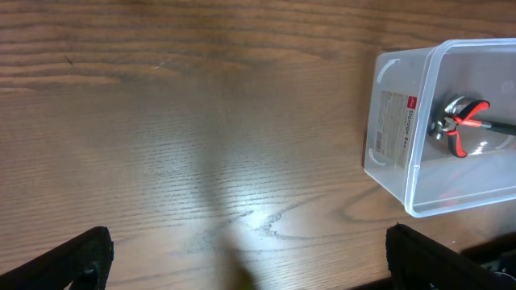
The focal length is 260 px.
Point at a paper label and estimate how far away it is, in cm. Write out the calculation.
Position in the image: (397, 118)
Edges: (391, 159), (400, 93)
Size in the image = √((400 − 391)² + (159 − 93)²) = 67 px
True size ≈ 7.6 cm
Distance from the camera = focal length × true size / size in the image = 260 × 7.6 / 67 = 29.5 cm
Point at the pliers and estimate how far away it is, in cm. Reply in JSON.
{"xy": [479, 105], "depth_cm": 36.0}
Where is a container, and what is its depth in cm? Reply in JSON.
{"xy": [441, 184], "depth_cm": 42.4}
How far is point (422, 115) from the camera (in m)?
0.251
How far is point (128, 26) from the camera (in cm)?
25.1
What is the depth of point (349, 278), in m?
0.441
